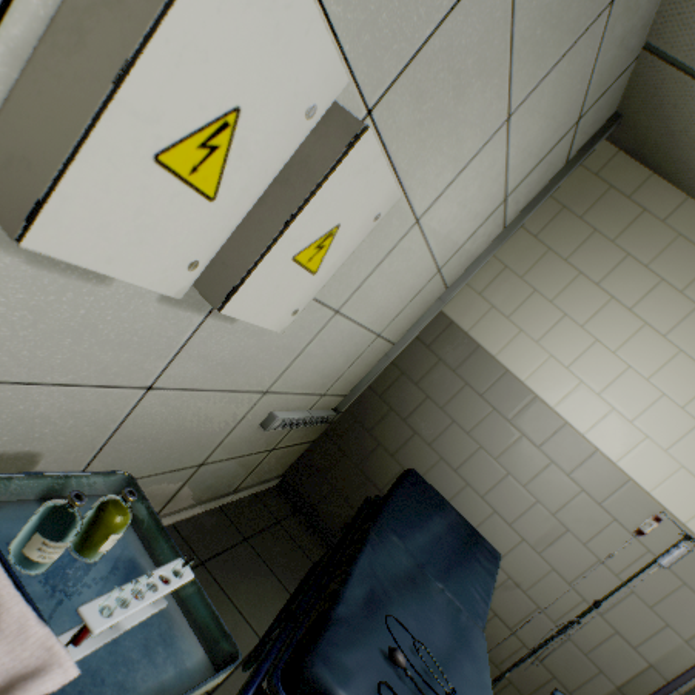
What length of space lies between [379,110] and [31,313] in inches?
39.0

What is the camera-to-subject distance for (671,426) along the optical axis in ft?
10.6

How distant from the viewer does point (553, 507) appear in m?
3.33

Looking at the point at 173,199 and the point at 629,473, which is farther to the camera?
the point at 629,473

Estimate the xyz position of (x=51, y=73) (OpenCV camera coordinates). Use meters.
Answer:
(-0.39, -0.35, 0.64)

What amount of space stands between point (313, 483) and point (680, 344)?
257cm

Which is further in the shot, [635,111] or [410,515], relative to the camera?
[635,111]

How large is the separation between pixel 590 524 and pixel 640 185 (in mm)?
2163

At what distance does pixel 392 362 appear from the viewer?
3.73m

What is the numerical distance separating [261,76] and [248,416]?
1.73 m

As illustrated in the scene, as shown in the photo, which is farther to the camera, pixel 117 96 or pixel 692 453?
pixel 692 453

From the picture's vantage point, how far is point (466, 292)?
3.65 meters

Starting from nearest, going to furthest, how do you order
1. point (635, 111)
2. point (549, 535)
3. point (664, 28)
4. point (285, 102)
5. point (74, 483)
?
point (285, 102) → point (74, 483) → point (664, 28) → point (635, 111) → point (549, 535)

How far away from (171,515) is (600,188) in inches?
131

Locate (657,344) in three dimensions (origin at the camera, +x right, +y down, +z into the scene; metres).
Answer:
(1.89, 0.01, 3.30)

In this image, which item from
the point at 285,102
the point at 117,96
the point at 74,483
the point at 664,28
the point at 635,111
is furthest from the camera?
the point at 635,111

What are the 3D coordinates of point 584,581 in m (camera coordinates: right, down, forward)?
(1.52, 1.53, 3.23)

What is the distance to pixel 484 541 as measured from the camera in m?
2.92

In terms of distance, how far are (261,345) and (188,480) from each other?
36.2 inches

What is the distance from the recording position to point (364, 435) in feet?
12.2

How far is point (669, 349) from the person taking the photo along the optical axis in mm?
3280

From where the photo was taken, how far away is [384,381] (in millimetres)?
3731

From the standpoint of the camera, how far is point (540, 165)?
2.87m
